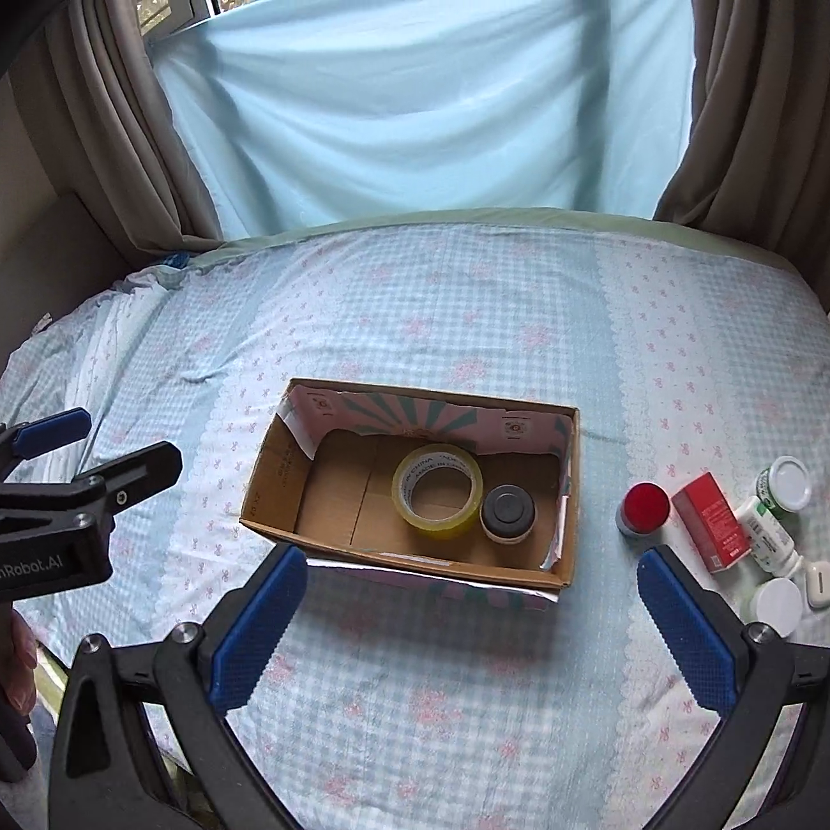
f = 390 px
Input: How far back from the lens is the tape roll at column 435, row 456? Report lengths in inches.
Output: 17 inches.
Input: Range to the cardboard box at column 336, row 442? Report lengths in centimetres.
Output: 47 centimetres.
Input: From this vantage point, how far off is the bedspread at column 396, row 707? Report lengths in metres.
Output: 0.33 metres.
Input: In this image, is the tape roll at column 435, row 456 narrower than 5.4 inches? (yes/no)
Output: Yes.
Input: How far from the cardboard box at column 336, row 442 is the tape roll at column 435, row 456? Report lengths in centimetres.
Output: 14 centimetres.
